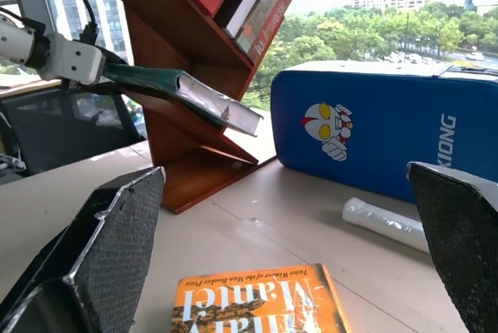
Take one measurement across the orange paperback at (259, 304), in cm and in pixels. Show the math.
Actual size: about 14.2 cm
Edge pixels: (175, 304), (338, 304)
Size in pixels = 338 - 175 = 163 px
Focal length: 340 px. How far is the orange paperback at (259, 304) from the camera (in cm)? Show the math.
Distance from the camera = focal length * actual size / size in pixels = 340 * 14.2 / 163 = 29.6 cm
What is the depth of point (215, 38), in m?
0.47
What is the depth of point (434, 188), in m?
0.09
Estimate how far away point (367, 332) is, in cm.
28.7
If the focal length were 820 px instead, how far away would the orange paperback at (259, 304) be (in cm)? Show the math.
Distance from the camera = focal length * actual size / size in pixels = 820 * 14.2 / 163 = 71.4 cm
